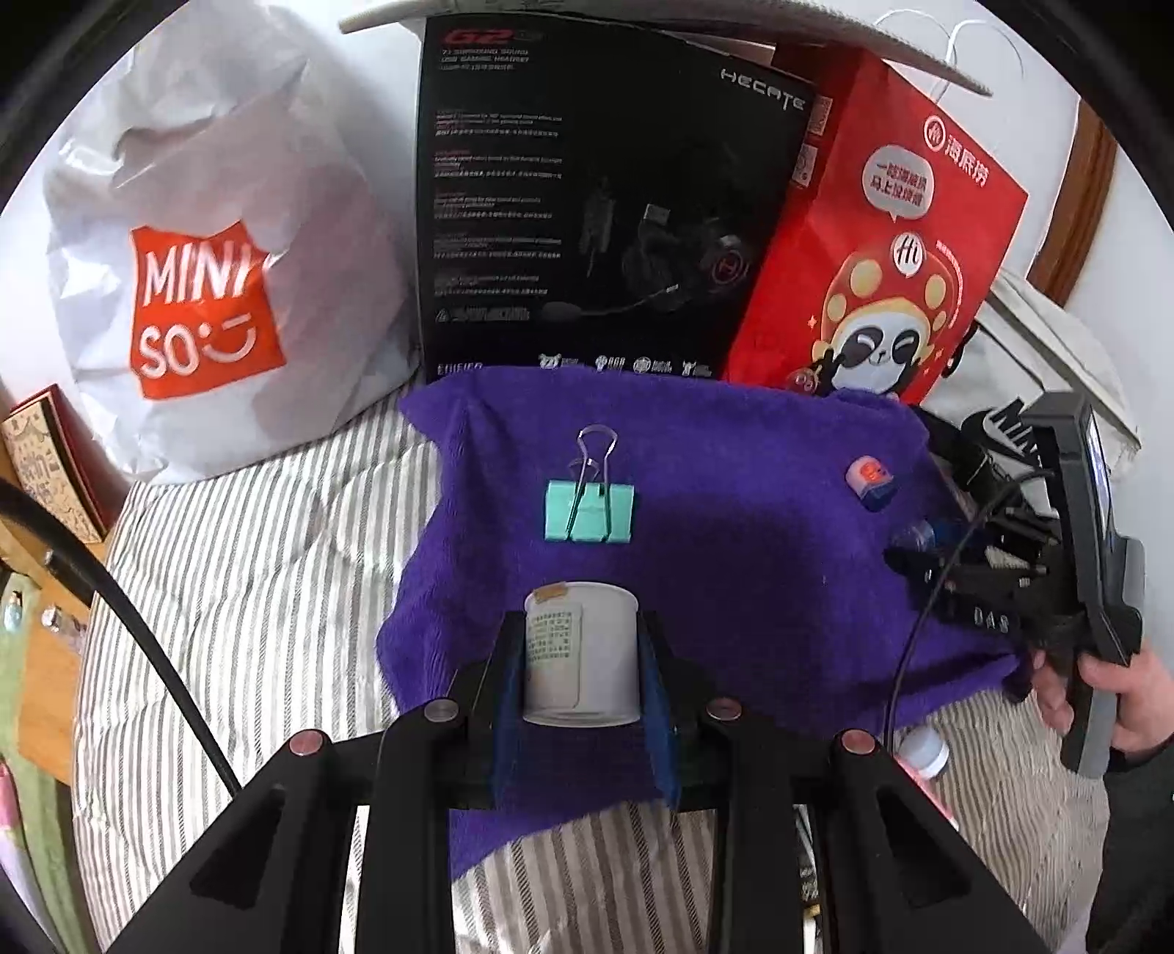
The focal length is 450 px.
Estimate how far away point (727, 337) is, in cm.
28.2
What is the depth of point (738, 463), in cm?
26.4
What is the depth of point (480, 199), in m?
0.185
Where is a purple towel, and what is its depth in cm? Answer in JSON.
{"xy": [756, 558], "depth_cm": 22.5}
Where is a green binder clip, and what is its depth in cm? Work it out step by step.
Pixel: (585, 511)
Opposite edges: (549, 481), (627, 484)
Apparent size = √((627 − 549)² + (484 − 481)²) = 78 px
Actual size ≈ 3.7 cm
Distance from the camera = focal length × actual size / apparent size = 450 × 3.7 / 78 = 21.3 cm
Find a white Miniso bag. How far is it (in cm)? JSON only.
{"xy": [234, 310], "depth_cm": 12.6}
